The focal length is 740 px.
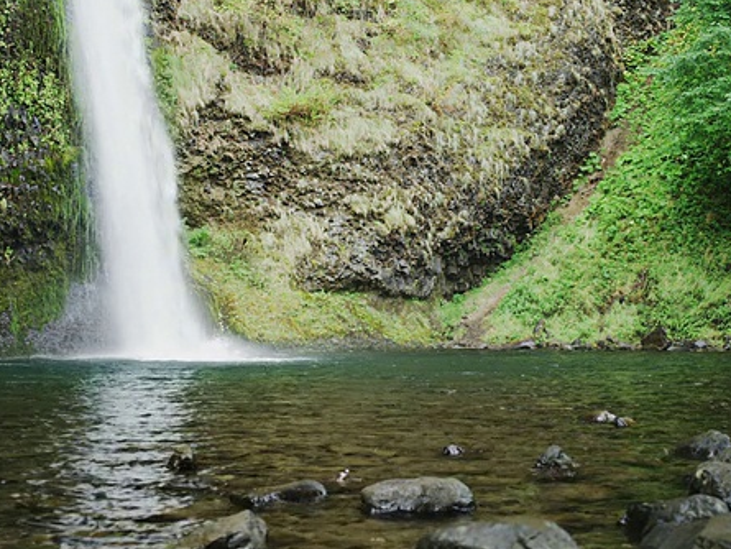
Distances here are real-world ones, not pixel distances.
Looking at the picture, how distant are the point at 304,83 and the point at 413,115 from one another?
156 inches

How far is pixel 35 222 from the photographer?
1871cm

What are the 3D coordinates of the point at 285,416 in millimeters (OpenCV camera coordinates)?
(-864, 1533, 8078)

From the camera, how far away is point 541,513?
440cm

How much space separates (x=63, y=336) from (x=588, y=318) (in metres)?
14.9

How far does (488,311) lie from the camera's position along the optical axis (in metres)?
25.1

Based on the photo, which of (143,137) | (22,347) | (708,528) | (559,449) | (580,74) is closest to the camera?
(708,528)

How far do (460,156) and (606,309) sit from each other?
7632 mm

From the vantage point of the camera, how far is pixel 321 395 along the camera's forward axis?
9966 mm

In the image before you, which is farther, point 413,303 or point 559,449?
point 413,303

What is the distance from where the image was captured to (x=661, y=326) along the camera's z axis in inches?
829

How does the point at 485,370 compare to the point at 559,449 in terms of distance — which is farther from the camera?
the point at 485,370

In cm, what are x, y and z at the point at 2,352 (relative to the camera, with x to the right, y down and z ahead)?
(-810, 174, 1704)

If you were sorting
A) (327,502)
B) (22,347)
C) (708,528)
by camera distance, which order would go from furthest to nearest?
(22,347) > (327,502) > (708,528)

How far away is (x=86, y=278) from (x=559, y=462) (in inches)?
644

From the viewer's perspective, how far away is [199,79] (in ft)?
81.5

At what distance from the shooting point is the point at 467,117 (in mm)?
26913

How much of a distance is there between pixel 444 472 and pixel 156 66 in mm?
21870

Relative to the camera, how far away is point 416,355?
61.3ft

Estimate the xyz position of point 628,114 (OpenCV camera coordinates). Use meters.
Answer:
(10.85, -6.61, 30.26)

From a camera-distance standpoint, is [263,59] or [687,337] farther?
[263,59]

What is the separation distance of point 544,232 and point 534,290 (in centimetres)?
410

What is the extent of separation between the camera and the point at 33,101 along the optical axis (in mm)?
19468
